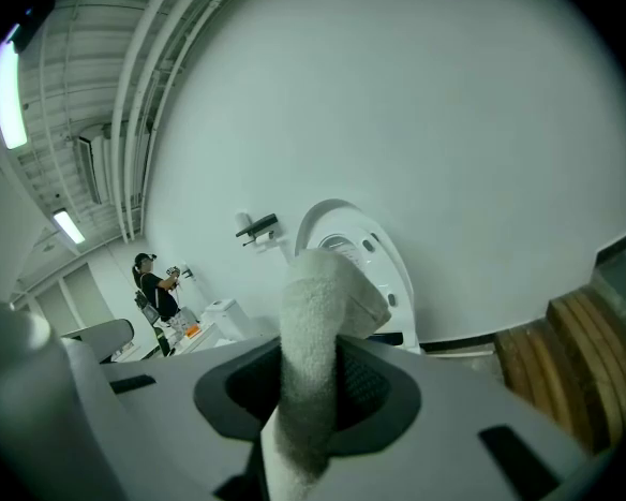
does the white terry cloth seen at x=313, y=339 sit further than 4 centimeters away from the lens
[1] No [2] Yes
2
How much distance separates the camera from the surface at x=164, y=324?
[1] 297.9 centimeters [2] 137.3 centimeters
2
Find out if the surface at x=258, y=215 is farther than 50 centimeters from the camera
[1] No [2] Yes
2
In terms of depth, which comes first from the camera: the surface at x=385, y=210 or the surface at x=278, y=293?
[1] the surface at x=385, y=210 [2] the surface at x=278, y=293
1
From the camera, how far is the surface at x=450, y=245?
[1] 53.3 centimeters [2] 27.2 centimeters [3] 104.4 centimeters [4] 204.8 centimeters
1
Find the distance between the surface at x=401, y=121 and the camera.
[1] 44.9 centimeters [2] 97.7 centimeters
1
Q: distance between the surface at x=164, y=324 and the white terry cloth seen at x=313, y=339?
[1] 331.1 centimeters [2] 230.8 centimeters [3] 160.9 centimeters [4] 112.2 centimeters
2
